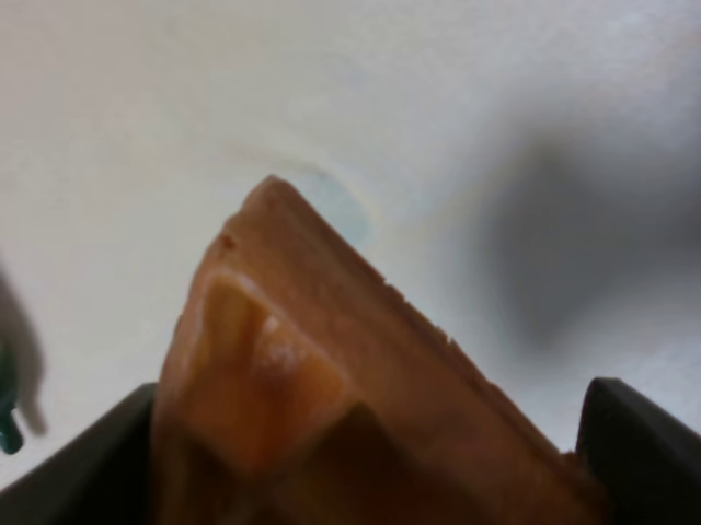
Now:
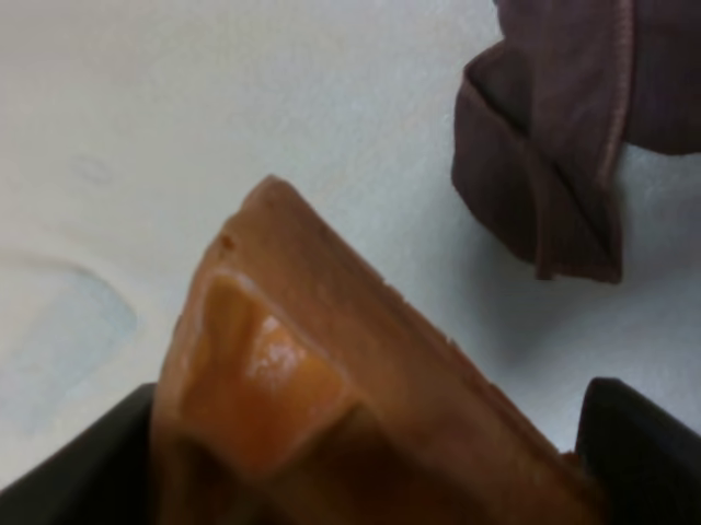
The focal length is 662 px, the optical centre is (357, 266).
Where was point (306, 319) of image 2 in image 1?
moved
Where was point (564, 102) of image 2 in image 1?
out of view
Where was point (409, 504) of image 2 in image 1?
on the gripper
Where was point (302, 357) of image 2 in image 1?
moved
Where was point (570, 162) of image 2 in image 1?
out of view
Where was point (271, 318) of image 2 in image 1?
moved
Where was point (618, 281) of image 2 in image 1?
out of view
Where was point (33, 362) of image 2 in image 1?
hidden
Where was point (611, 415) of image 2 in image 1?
on the gripper
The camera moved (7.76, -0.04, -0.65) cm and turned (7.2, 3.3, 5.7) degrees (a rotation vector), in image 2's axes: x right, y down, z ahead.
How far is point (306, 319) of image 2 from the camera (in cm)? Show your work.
In image 1: it moved, so can't triangulate
Depth by eye ≈ 8.5 cm
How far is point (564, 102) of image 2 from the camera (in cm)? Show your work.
In image 1: out of view, so can't triangulate
Depth by eye ≈ 23.7 cm
